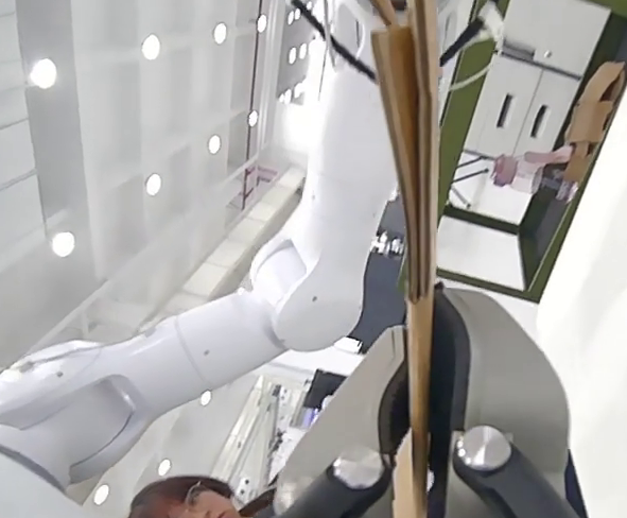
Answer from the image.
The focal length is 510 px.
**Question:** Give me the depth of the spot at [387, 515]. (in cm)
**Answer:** 7.8 cm.

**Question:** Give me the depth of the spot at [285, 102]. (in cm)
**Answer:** 756.6 cm.

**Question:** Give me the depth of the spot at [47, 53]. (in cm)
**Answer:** 488.0 cm.

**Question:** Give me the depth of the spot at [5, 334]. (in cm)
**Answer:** 500.4 cm.

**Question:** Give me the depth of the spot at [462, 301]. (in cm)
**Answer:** 11.0 cm.

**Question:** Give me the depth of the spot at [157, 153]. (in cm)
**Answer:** 614.8 cm.

